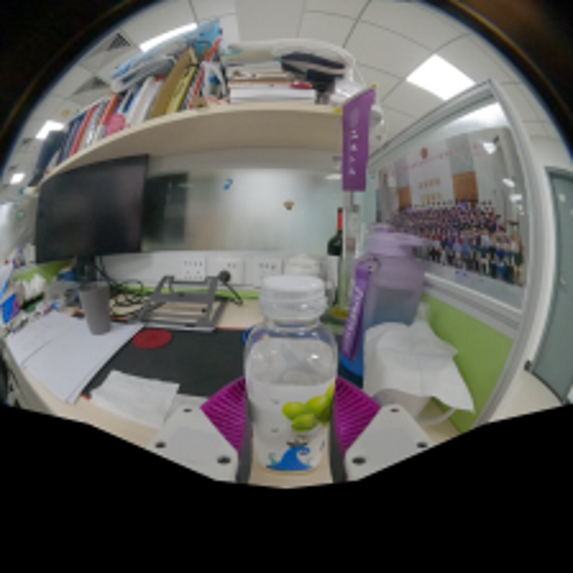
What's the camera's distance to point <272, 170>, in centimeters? About 61.5cm
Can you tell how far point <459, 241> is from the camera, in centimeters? About 21.3cm
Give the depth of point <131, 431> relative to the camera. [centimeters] About 16.1cm
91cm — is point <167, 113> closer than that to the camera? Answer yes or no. Yes
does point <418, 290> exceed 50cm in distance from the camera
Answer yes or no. No
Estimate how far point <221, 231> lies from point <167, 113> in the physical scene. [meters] About 0.410m
